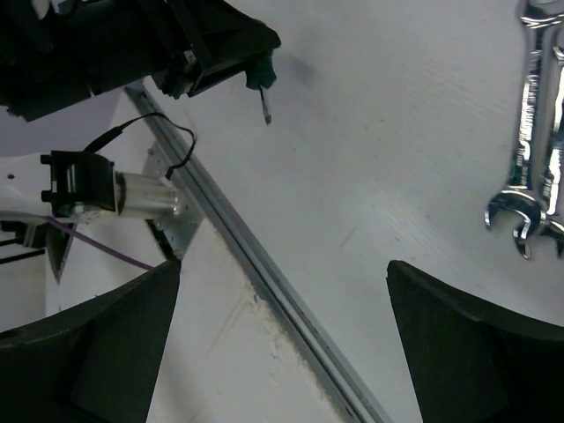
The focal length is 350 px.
how far is the wrench at pixel (x=539, y=15) in front of gripper along the direction its pointing
Roughly is fine. Spell it out.
=> Sixteen centimetres.
Compute the lateral displacement of the wrench at pixel (x=539, y=15) from the center of the fingertips. Roughly is fine. Spell it out.
=> Seventeen centimetres right.
